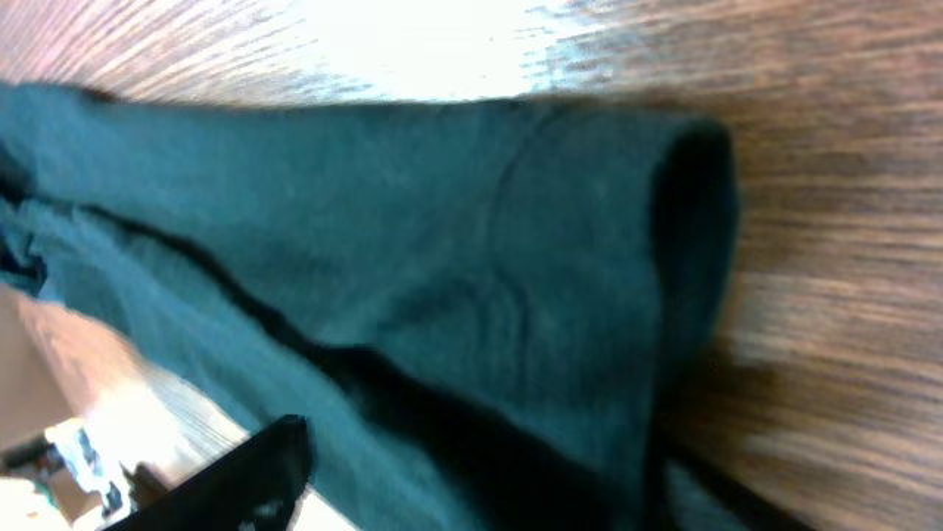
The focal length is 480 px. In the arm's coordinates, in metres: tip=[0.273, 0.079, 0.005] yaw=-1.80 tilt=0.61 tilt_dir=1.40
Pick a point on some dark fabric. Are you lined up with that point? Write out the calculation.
Dark fabric: at (417, 273)
Spot straight below the gripper: (489, 414)
Gap right in the image: about -0.020 m
Gap up in the image: about 0.026 m
Image right, in the arm's axes = (cos(yaw), sin(yaw)) = (cos(-1.80), sin(-1.80)) = (-0.227, -0.974)
Image up, in the arm's axes = (-sin(yaw), cos(yaw)) = (0.974, -0.227)
Move = gap right * image right + gap up * image up = -0.020 * (-0.227, -0.974) + 0.026 * (0.974, -0.227) = (0.030, 0.014) m
Goal = tip + move = (0.273, 0.079) + (0.030, 0.014) = (0.303, 0.093) m
Distance to move = sqrt(0.030^2 + 0.014^2) = 0.033 m
Lined up (within 0.02 m)? 0.033 >= 0.02, so no
